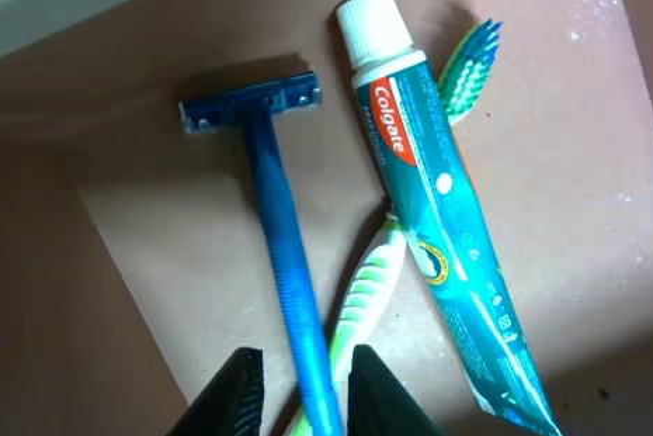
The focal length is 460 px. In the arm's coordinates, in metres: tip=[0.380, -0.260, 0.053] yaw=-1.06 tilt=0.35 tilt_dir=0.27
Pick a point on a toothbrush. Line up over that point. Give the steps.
Toothbrush: at (464, 78)
Spot straight below the gripper: (278, 304)
Offset right in the picture ≈ 0.055 m
Offset up in the picture ≈ 0.068 m
Picture right, in the arm's axes = (cos(yaw), sin(yaw)) = (cos(-1.06), sin(-1.06)) = (0.489, -0.872)
Picture up, in the arm's axes = (-sin(yaw), cos(yaw)) = (0.872, 0.489)
Move = offset right · picture right + offset up · picture up = 0.055 · (0.489, -0.872) + 0.068 · (0.872, 0.489) = (0.086, -0.015) m
Goal = tip + move = (0.380, -0.260) + (0.086, -0.015) = (0.466, -0.275) m
Length of the move = √(0.086² + (-0.015)²) = 0.087 m
Lined up already (within 0.02 m)? 0.087 ≥ 0.02, so no
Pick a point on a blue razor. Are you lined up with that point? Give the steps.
Blue razor: at (245, 107)
Spot straight below the gripper: (278, 304)
Offset right in the picture ≈ -0.010 m
Offset up in the picture ≈ 0.057 m
Picture right, in the arm's axes = (cos(yaw), sin(yaw)) = (cos(-1.06), sin(-1.06)) = (0.489, -0.872)
Picture up, in the arm's axes = (-sin(yaw), cos(yaw)) = (0.872, 0.489)
Move = offset right · picture right + offset up · picture up = -0.010 · (0.489, -0.872) + 0.057 · (0.872, 0.489) = (0.045, 0.037) m
Goal = tip + move = (0.380, -0.260) + (0.045, 0.037) = (0.425, -0.223) m
Length of the move = √(0.045² + 0.037²) = 0.058 m
Lined up (within 0.02 m)? 0.058 ≥ 0.02, so no
